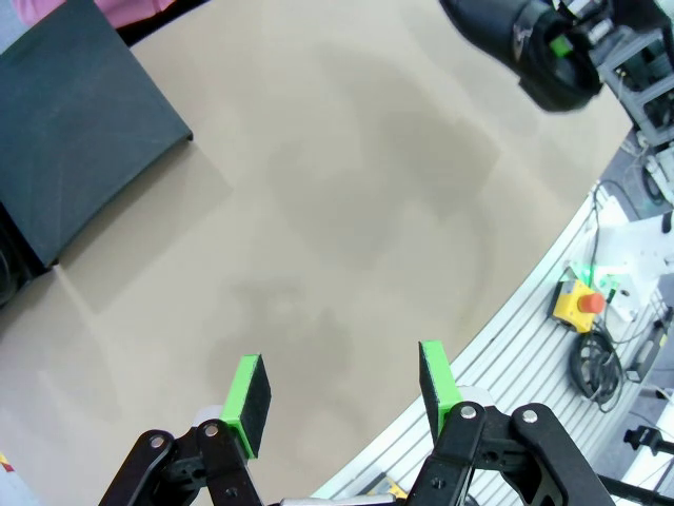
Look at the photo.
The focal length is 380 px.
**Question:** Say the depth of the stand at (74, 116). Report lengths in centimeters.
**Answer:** 31 cm.

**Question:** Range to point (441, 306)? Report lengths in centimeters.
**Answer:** 46 cm.

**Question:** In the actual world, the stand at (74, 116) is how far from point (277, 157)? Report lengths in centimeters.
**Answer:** 24 cm.

